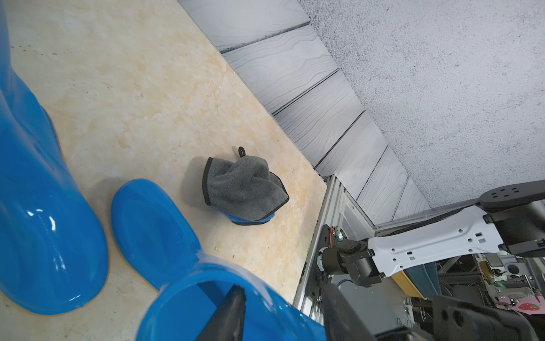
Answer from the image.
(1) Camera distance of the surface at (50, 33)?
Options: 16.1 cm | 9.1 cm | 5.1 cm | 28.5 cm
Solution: 28.5 cm
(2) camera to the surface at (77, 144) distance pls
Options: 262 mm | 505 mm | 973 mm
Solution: 262 mm
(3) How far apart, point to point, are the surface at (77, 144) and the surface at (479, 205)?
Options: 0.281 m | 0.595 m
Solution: 0.595 m
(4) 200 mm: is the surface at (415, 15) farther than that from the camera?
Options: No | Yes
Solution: Yes
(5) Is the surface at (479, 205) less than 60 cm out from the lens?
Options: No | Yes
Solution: Yes
